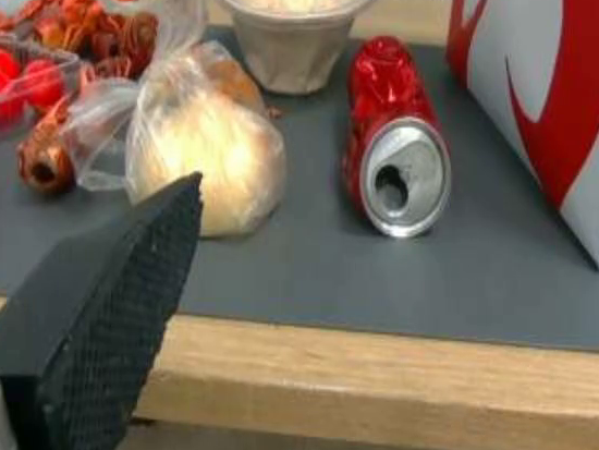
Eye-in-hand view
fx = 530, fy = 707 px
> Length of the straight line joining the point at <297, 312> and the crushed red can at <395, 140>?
9.0 cm
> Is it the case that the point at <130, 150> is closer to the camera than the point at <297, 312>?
Nope
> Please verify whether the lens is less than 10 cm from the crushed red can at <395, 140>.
Nope
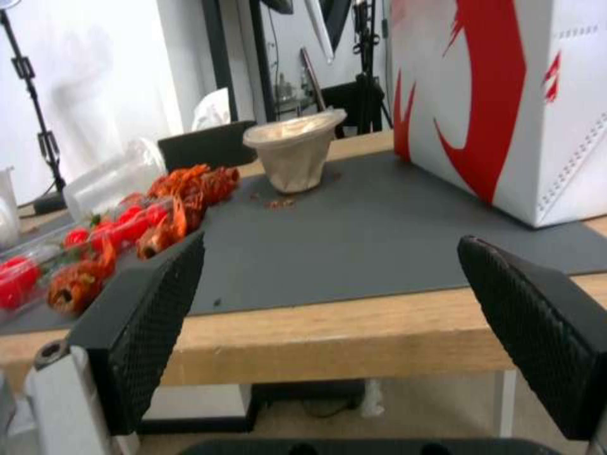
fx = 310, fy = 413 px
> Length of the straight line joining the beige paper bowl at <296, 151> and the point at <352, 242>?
15.7 cm
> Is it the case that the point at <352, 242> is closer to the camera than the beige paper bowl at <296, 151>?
Yep
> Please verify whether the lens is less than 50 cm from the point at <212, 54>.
Nope
